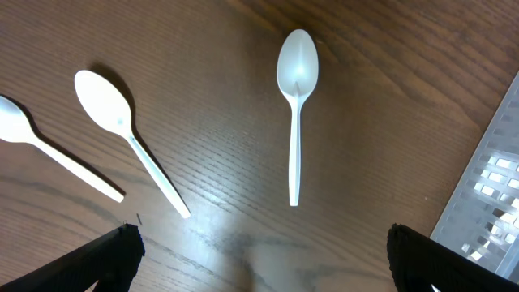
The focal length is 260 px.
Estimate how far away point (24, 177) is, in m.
0.27
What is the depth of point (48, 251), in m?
0.28
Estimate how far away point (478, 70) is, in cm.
25.1
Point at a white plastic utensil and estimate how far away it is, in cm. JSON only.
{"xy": [298, 62], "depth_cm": 23.8}
